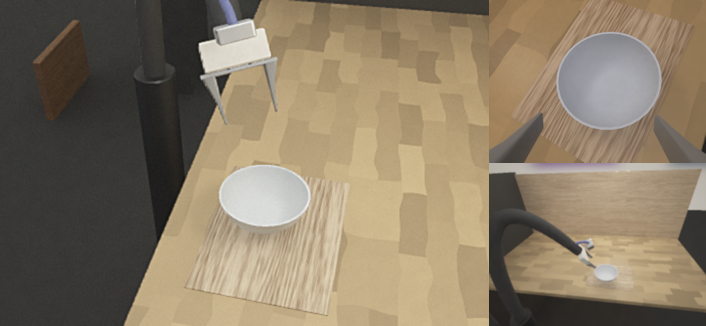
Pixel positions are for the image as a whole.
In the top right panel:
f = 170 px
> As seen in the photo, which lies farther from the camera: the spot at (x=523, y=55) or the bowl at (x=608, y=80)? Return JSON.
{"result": "spot at (x=523, y=55)"}
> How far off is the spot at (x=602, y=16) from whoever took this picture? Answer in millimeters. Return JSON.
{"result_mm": 337}
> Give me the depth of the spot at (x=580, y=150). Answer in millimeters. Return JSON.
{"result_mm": 254}
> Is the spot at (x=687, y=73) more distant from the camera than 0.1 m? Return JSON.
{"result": true}
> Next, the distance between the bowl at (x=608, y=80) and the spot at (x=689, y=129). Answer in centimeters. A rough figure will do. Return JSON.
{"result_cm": 14}
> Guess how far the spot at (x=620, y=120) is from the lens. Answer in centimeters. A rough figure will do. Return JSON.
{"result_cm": 24}
